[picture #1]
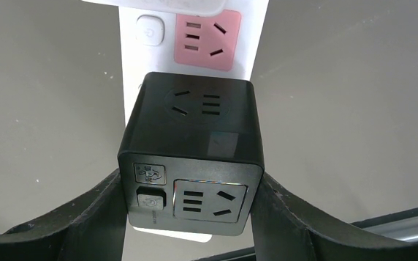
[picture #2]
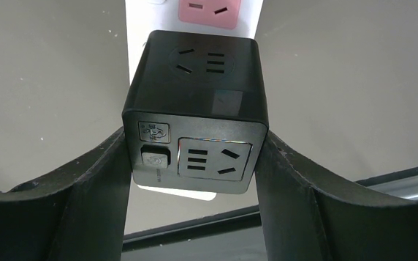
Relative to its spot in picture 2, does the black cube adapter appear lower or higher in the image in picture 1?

lower

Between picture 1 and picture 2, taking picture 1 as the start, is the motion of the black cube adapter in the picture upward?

yes

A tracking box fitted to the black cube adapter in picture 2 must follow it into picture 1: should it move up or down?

down

